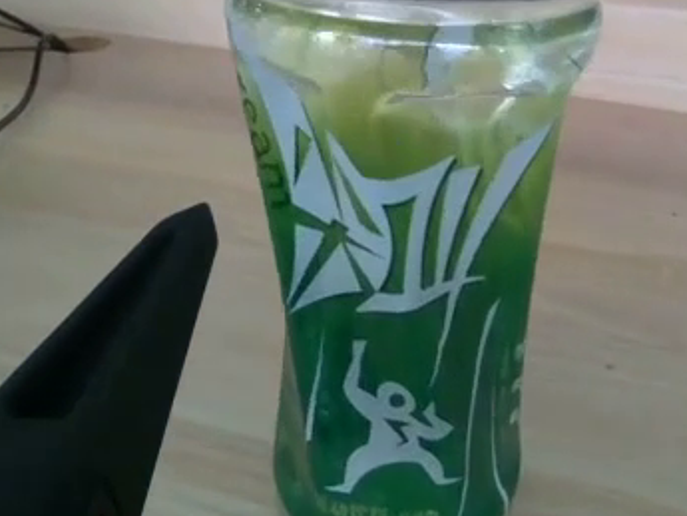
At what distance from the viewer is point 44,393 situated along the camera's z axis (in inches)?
3.39

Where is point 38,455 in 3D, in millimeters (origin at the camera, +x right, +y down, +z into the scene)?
(-33, 22, 76)

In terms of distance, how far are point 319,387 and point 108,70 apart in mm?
490

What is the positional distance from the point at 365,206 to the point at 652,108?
430 millimetres

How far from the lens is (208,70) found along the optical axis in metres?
0.55

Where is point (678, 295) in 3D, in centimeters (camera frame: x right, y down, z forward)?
(15.7, 1.8, 29.0)

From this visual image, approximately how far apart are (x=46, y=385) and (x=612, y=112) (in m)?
0.45

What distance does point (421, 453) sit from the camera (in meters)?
0.14

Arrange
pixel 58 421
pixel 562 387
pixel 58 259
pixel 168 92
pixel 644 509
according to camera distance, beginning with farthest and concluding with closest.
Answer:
pixel 168 92, pixel 58 259, pixel 562 387, pixel 644 509, pixel 58 421

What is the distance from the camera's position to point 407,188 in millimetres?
105

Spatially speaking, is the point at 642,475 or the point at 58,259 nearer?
the point at 642,475

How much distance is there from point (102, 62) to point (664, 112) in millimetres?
455

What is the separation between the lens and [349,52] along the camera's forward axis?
0.09m

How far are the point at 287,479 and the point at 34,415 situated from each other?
10.1 centimetres

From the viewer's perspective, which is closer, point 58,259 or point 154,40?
point 58,259

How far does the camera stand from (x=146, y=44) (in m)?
0.61

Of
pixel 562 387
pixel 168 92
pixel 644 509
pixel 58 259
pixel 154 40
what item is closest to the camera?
pixel 644 509

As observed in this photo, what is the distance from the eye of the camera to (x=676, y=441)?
226 mm

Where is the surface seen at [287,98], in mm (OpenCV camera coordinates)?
(-8, -25, 103)

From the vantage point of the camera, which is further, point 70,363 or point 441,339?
point 441,339

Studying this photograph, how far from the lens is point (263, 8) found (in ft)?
0.33

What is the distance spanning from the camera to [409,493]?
0.15 metres

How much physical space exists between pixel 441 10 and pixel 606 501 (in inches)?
7.17
